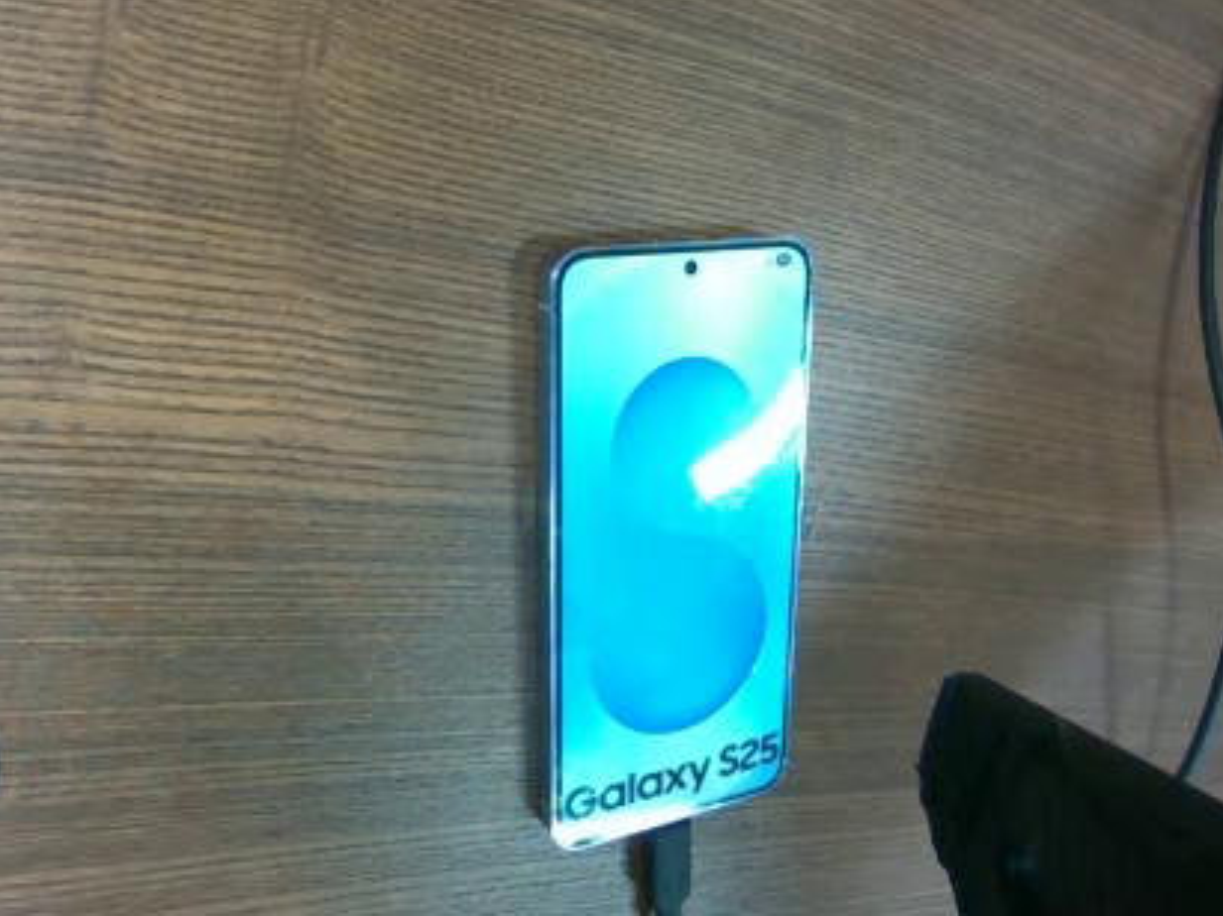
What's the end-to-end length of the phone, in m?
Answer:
0.143
